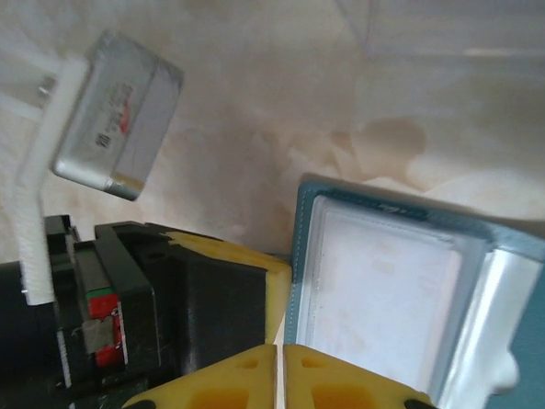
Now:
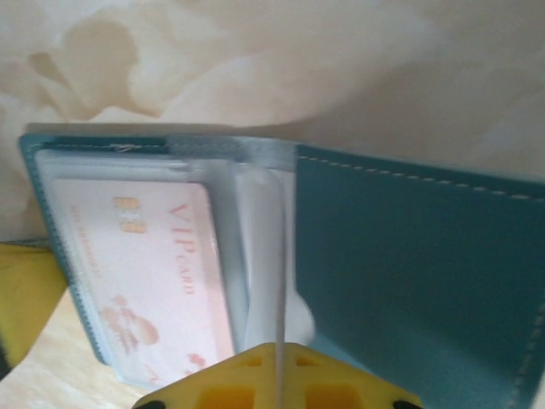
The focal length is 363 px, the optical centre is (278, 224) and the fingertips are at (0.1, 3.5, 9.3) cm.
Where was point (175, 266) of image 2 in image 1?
[407, 303]
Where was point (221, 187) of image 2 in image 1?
[472, 258]
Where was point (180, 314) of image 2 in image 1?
[395, 339]
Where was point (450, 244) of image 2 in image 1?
out of view
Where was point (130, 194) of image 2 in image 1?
[390, 244]
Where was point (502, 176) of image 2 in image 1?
out of view
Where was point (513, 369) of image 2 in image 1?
out of view
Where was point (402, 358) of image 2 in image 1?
out of view
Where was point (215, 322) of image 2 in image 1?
[425, 353]
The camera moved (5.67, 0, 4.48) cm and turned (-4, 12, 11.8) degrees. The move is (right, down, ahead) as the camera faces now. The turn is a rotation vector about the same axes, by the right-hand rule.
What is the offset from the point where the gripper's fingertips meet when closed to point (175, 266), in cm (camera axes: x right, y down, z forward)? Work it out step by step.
Match in image 1: (407, 303)
Lens distortion: small
Corrected for the turn = (407, 303) rotated by (4, -12, -11.8) degrees = (336, 255)
Disparity in x = 336 - 175 = 161 px
Pixels from centre = 336 - 278 = 58 px
Depth = (focal length * move right - pixels from centre * move ahead) / disparity = (363 * 5.67 - 58 * 4.48) / 161 = (2058.21 - 259.84) / 161 = 1798.37 / 161 = 11.2 cm
Right of the camera = (x - centre x) * depth / focal length = (175 - 278) * 11.2 / 363 = -3.2 cm
Down from the camera = (y - centre y) * depth / focal length = (266 - 224) * 11.2 / 363 = 1.3 cm
Offset = (right, down, depth) - fingertips = (-3.2, 1.3, 11.2) - (0.1, 3.5, 9.3) = (-3.3, -2.2, 1.9) cm
Between the fingers? no
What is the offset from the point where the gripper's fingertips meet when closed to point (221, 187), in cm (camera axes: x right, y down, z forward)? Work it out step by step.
Match in image 1: (472, 258)
Lens distortion: small
Corrected for the turn = (472, 258) rotated by (4, -12, -11.8) degrees = (383, 201)
Disparity in x = 383 - 221 = 162 px
Pixels from centre = 383 - 278 = 105 px
Depth = (focal length * move right - pixels from centre * move ahead) / disparity = (363 * 5.67 - 105 * 4.48) / 162 = (2058.21 - 470.4) / 162 = 1587.81 / 162 = 9.8 cm
Right of the camera = (x - centre x) * depth / focal length = (221 - 278) * 9.8 / 363 = -1.5 cm
Down from the camera = (y - centre y) * depth / focal length = (187 - 224) * 9.8 / 363 = -1.0 cm
Offset = (right, down, depth) - fingertips = (-1.5, -1.0, 9.8) - (0.1, 3.5, 9.3) = (-1.6, -4.5, 0.5) cm
Between the fingers? no
